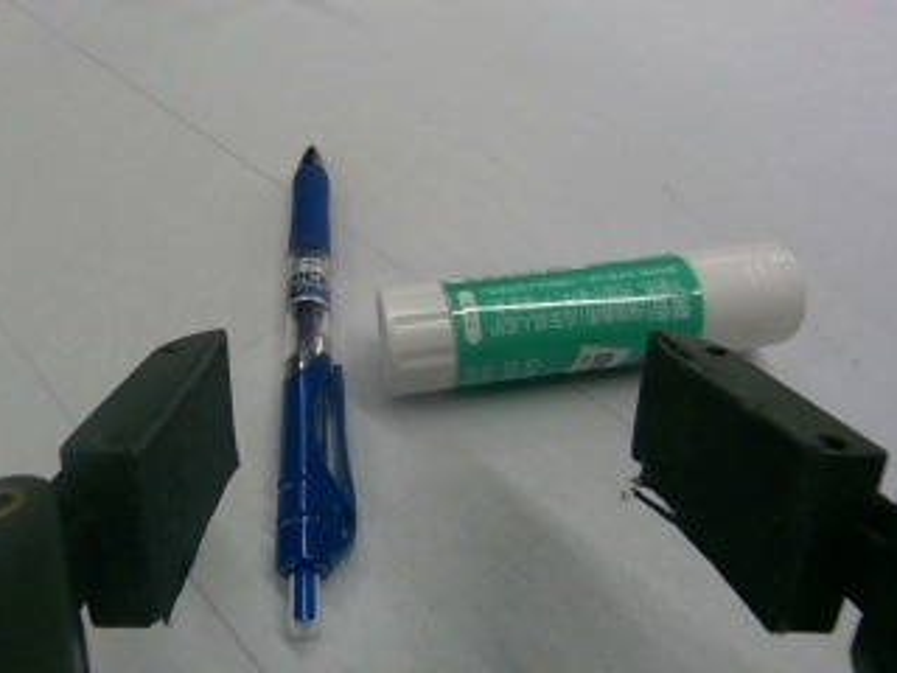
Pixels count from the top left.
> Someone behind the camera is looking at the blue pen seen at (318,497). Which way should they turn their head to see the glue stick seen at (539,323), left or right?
Right.
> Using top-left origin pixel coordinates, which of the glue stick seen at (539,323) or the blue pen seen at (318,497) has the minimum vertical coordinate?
The glue stick.
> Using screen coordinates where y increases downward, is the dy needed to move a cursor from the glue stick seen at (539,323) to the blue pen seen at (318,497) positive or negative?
Positive.
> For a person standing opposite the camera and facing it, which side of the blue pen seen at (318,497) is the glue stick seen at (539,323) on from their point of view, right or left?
Left.
